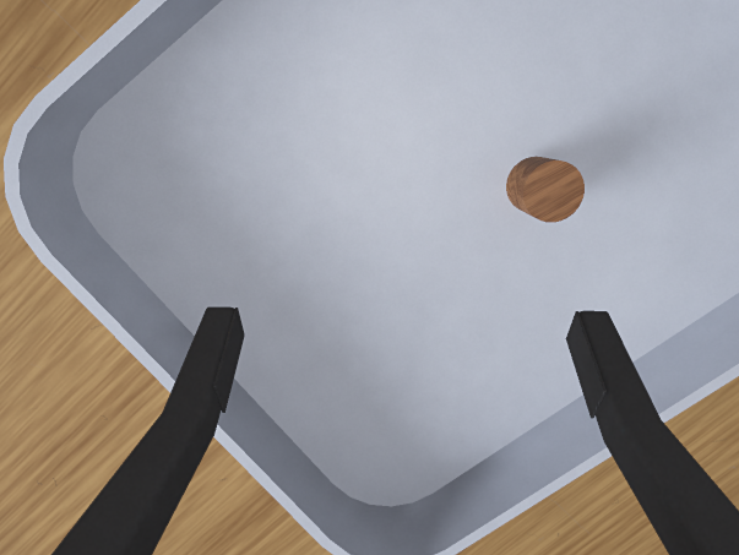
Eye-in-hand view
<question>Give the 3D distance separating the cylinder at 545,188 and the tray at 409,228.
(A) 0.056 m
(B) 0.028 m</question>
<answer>(A) 0.056 m</answer>
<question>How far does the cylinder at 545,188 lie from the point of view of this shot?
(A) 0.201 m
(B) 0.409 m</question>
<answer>(A) 0.201 m</answer>
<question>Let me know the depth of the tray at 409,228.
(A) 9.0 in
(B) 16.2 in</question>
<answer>(A) 9.0 in</answer>
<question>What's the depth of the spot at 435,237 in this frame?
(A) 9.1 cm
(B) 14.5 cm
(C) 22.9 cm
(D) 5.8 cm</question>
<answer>(C) 22.9 cm</answer>
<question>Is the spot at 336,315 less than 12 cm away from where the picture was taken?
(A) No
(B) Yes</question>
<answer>(A) No</answer>
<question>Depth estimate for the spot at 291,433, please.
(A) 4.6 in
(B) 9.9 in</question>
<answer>(B) 9.9 in</answer>
